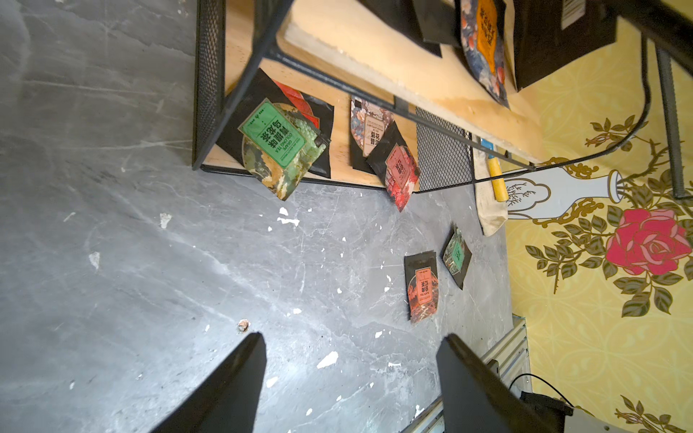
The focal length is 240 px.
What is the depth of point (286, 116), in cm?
22.2
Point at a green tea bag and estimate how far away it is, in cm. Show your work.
Position in the image: (278, 136)
Edges: (252, 173), (303, 116)
Size in pixels = sqrt((303 - 252)**2 + (173 - 116)**2) = 76 px
True size ~ 7.2 cm
Distance from the camera = focal length * true size / size in pixels = 240 * 7.2 / 76 = 22.7 cm
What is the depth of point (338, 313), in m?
0.276
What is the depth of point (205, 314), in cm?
19.5
